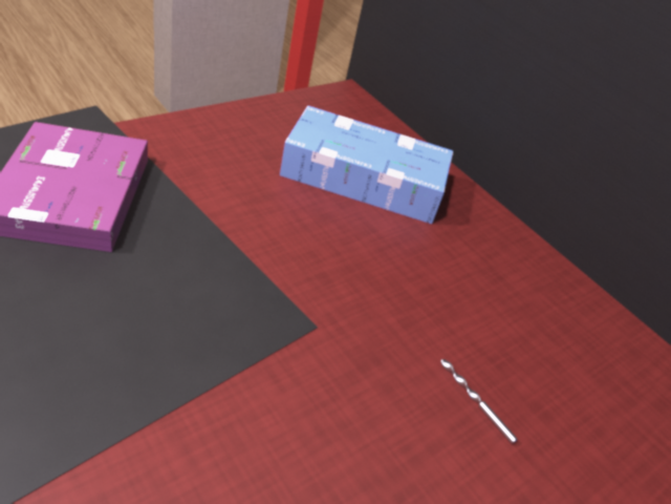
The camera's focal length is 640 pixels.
Q: Give me the depth of the box at <367, 164>.
A: 65 cm
Q: Give me the depth of the spot at pixel <417, 168>.
A: 66 cm
Q: Give me the depth of the spot at pixel <657, 47>.
A: 53 cm
Q: Give me the depth of the spot at pixel <571, 389>.
A: 54 cm
Q: Give me the depth of the spot at pixel <132, 21>.
A: 238 cm
Q: Give me the depth of the spot at pixel <118, 265>.
A: 54 cm
